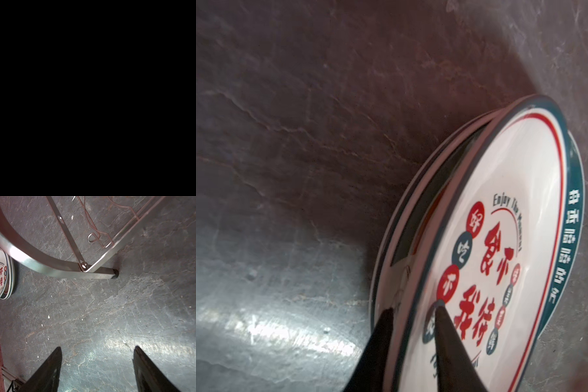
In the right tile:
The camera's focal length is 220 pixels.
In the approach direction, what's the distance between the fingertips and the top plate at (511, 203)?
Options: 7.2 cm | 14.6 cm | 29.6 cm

7.2 cm

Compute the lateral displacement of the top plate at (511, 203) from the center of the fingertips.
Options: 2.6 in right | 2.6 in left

2.6 in right

